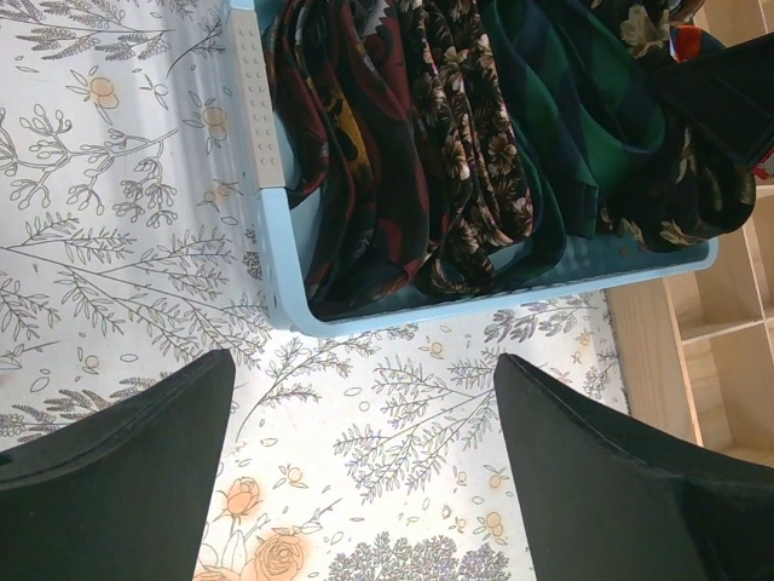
The axial distance from the jaws to the floral table cover at <59, 269> is 89 mm.
The side of the gripper that the floral table cover at <59, 269> is on is the left.
